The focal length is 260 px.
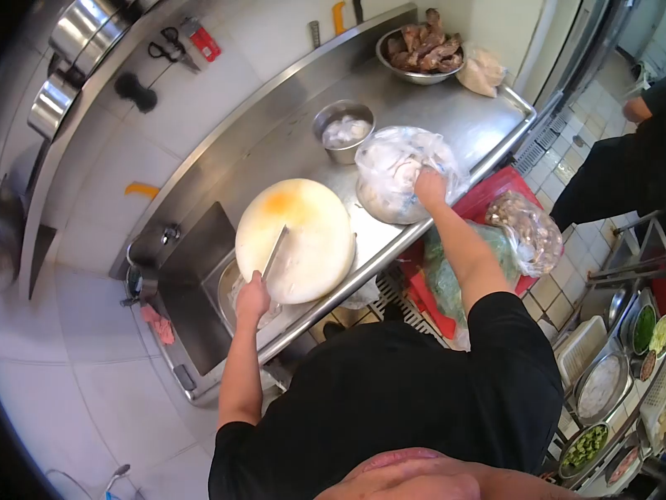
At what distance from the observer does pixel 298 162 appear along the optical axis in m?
0.998

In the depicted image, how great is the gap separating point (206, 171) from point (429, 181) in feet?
2.589

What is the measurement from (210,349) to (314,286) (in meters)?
0.959

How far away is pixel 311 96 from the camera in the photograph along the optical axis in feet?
2.907

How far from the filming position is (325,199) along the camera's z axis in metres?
0.717

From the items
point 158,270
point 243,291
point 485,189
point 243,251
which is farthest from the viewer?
point 158,270

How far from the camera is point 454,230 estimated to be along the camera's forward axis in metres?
0.501

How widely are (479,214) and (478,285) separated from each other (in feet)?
2.285

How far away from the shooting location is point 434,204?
585 mm

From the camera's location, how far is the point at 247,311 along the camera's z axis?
1.869 ft

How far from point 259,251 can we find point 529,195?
1.087 m

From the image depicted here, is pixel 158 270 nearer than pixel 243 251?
No

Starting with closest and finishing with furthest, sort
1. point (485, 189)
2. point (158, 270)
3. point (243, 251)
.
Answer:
1. point (243, 251)
2. point (485, 189)
3. point (158, 270)

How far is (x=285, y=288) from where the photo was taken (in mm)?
715

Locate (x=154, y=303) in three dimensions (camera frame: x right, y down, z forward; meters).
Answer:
(-0.779, 0.239, 0.897)

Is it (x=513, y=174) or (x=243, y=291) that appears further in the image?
(x=513, y=174)

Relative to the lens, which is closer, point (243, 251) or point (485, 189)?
point (243, 251)

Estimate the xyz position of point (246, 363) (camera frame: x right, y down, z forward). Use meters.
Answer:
(-0.186, 0.236, 0.480)

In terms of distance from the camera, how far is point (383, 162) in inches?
26.64

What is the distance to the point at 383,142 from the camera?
0.669 metres

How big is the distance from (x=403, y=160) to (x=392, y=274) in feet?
2.703

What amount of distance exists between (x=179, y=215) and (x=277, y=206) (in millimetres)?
499

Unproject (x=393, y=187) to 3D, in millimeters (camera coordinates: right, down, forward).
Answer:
(154, -160, 636)
